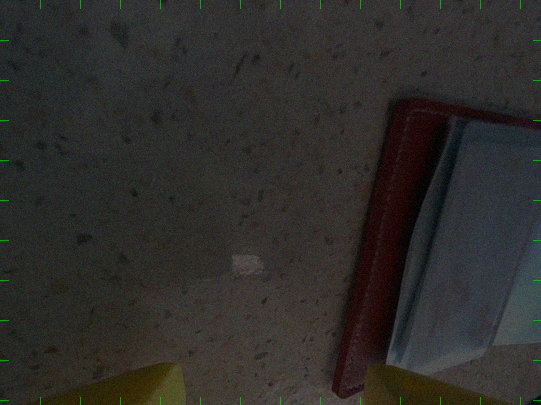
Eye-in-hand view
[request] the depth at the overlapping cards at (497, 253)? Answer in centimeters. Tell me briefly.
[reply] The depth of the overlapping cards at (497, 253) is 15.0 centimetres.
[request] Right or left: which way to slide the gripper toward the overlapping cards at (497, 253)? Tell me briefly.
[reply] To line up with the overlapping cards at (497, 253), the gripper must shift right.
